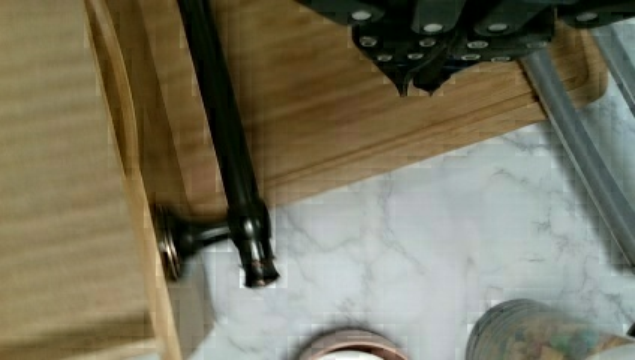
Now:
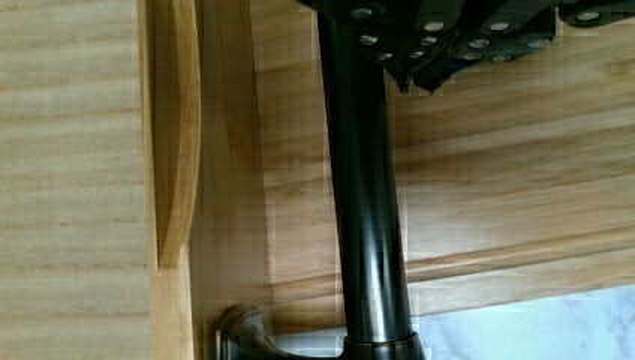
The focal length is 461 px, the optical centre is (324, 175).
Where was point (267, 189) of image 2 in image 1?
[176, 146]
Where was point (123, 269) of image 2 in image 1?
[87, 207]
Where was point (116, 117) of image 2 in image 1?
[68, 112]
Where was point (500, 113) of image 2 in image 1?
[306, 89]
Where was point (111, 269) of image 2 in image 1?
[79, 208]
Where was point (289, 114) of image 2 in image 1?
[183, 100]
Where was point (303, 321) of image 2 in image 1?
[206, 221]
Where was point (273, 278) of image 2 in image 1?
[189, 199]
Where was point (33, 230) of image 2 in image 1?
[20, 191]
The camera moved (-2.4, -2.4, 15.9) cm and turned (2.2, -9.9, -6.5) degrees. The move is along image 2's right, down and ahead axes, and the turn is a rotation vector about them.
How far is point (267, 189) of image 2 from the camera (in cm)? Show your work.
Same point in image 1: (176, 146)
Lens distortion: small
With the camera's turn undone = (176, 146) rotated by (-2.2, 9.9, 6.5) degrees = (263, 153)
Disparity in y = 153 - 189 = -36 px
Pixels from centre = 153 - 175 = -22 px
Depth = (focal length * move down - pixels from centre * move ahead) / disparity = (461 * (-2.4) - (-22) * 15.9) / (-36) = (-1106.4 - (-349.8)) / (-36) = -756.6 / (-36) = 21.0 cm
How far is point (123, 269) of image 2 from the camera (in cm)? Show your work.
Same point in image 1: (87, 207)
Lens distortion: small
With the camera's turn undone = (87, 207) rotated by (-2.2, 9.9, 6.5) degrees = (177, 201)
Disparity in y = 201 - 269 = -68 px
Pixels from centre = 201 - 175 = 26 px
Depth = (focal length * move down - pixels from centre * move ahead) / disparity = (461 * (-2.4) - 26 * 15.9) / (-68) = (-1106.4 - 413.4) / (-68) = -1519.8 / (-68) = 22.3 cm
